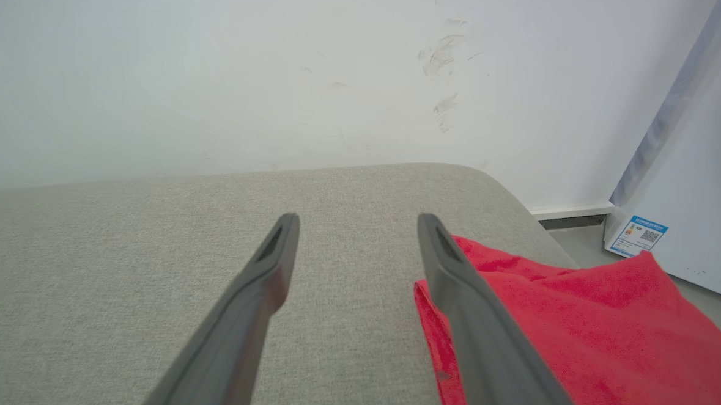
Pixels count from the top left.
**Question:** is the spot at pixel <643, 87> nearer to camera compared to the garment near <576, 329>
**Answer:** no

